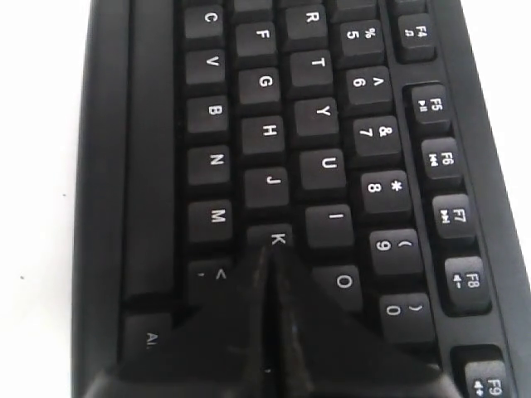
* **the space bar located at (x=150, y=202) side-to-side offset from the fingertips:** 4.0 centimeters to the left.
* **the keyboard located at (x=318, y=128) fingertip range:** 5.8 centimeters.
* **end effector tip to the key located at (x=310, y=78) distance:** 7.6 centimeters.
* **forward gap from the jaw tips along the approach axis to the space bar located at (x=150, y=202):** 2.6 centimeters.
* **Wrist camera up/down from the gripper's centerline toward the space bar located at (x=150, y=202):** Up.
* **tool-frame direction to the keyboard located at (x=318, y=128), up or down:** Up.
